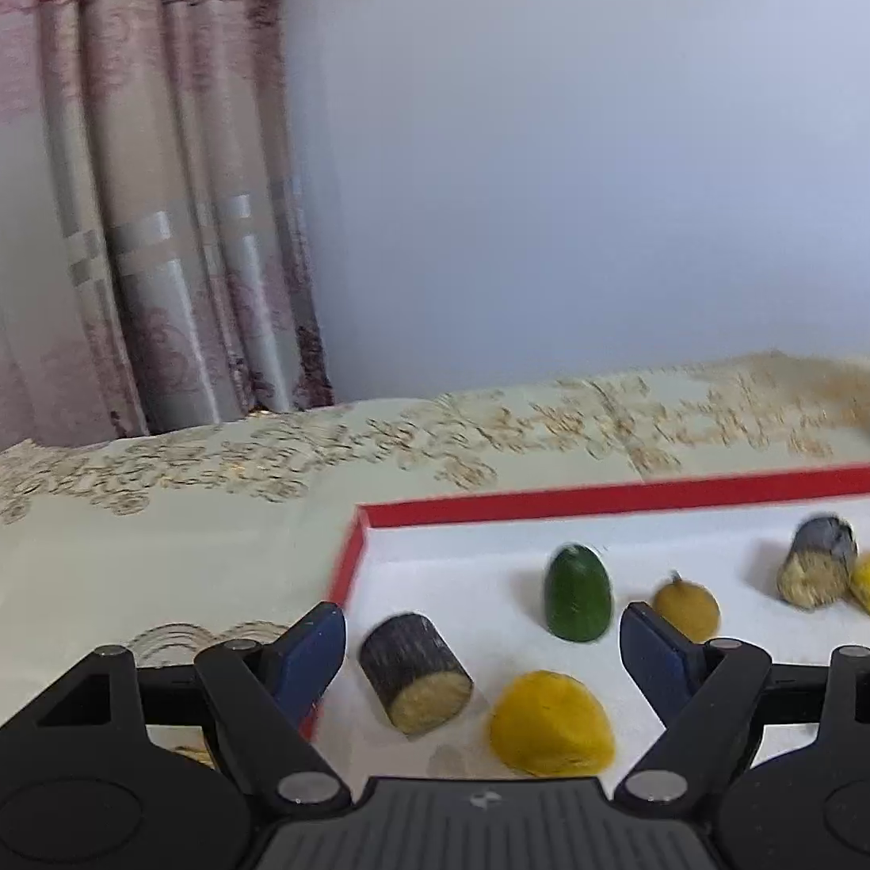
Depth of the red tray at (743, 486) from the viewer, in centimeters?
28.9 centimeters
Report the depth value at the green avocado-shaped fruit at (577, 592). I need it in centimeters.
23.4 centimeters
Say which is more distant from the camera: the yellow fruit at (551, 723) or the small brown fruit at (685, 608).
The small brown fruit
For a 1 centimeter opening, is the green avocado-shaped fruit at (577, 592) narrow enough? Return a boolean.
False
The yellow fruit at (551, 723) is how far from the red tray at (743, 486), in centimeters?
17.2 centimeters
